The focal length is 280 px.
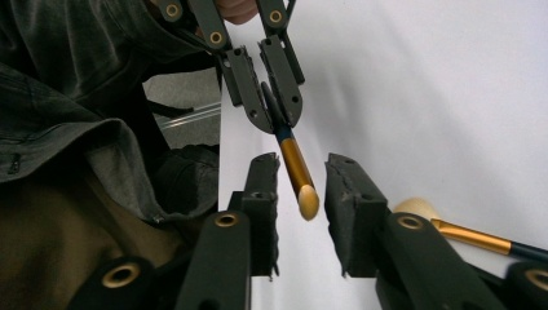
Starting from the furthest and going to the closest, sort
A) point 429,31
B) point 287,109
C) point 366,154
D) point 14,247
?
point 429,31 > point 14,247 > point 366,154 > point 287,109

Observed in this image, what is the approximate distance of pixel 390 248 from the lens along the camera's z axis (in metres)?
0.07

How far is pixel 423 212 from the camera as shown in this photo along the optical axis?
0.16m

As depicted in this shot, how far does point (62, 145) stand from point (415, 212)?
288 millimetres

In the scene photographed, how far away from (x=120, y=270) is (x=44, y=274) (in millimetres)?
231

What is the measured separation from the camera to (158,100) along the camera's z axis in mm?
1435

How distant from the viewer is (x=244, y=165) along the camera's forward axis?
0.727ft

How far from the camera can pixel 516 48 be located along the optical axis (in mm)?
209

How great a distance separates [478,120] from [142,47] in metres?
0.30

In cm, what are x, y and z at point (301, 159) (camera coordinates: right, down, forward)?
(1.0, 0.1, 9.7)

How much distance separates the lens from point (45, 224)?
9.41 inches

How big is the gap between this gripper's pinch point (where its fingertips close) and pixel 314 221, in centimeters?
7.6

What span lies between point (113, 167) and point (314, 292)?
0.23 metres

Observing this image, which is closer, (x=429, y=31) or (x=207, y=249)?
(x=207, y=249)

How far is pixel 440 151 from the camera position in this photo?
0.18 metres

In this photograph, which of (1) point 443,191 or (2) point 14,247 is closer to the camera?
(1) point 443,191

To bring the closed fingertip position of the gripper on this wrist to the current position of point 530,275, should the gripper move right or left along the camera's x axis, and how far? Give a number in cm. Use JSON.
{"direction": "right", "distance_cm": 4.4}

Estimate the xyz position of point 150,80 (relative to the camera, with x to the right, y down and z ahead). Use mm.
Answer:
(-683, -421, 1559)

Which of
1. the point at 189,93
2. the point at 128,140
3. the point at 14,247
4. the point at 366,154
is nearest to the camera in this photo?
the point at 366,154

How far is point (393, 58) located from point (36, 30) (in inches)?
13.61

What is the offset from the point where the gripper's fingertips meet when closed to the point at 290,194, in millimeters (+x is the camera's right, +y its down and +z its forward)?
(3, 18, 82)

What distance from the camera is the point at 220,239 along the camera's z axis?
0.215 ft

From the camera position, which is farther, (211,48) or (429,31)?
(429,31)

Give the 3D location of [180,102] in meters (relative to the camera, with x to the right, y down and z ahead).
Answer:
(-0.453, -0.262, 1.370)

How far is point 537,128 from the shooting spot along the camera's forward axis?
6.69 inches

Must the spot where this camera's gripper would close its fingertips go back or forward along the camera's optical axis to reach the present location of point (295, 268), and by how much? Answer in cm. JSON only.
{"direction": "forward", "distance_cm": 5.3}

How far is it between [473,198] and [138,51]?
0.32 meters
